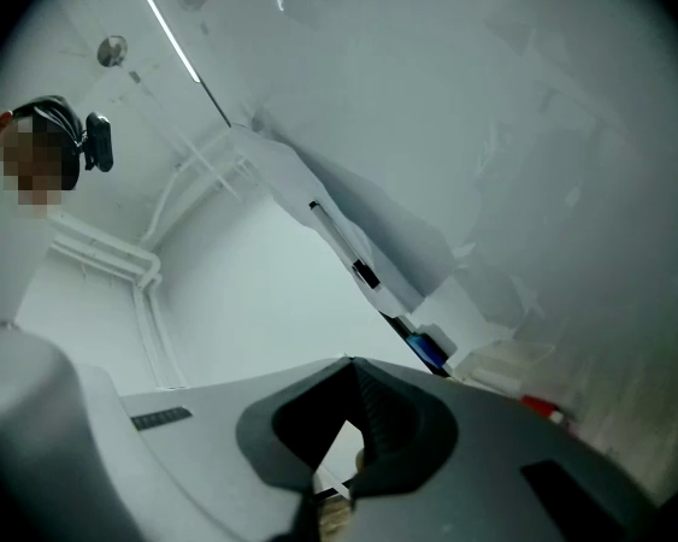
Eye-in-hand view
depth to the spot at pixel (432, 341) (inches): 6.7
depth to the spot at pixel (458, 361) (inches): 5.6
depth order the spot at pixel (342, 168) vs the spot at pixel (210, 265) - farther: spot at pixel (210, 265)
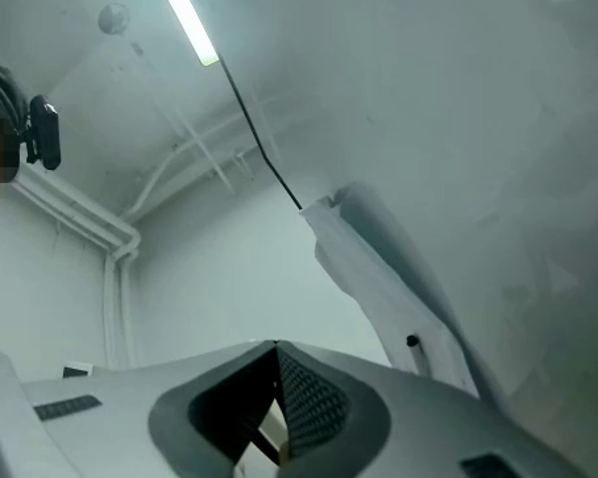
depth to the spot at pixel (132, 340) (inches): 51.6
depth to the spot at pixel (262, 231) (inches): 71.9
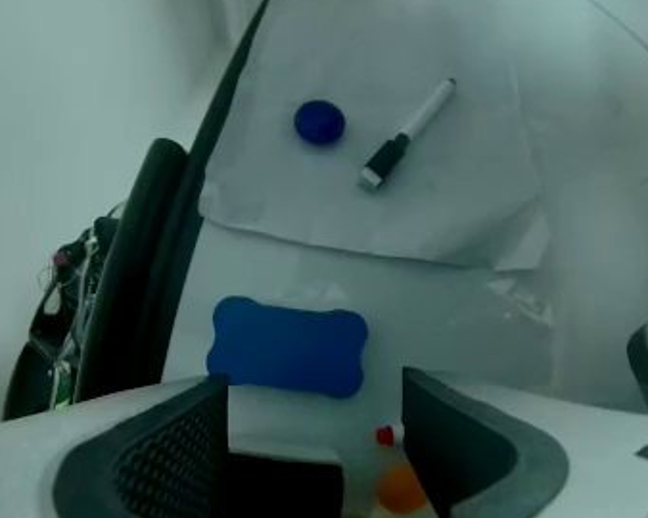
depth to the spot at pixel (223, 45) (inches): 90.5
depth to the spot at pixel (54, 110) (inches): 35.0
